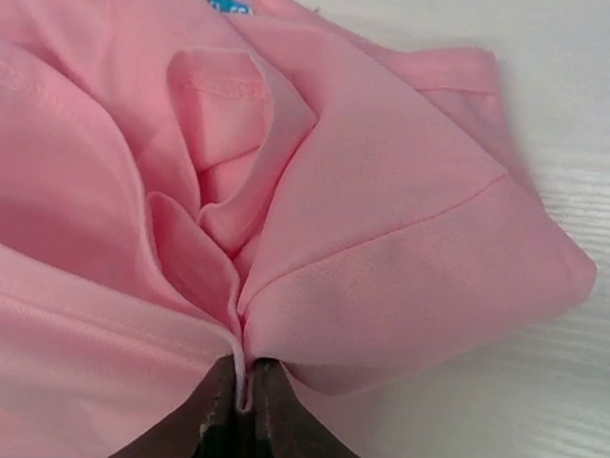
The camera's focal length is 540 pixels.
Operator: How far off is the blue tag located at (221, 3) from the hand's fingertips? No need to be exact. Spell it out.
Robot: Fourteen centimetres.
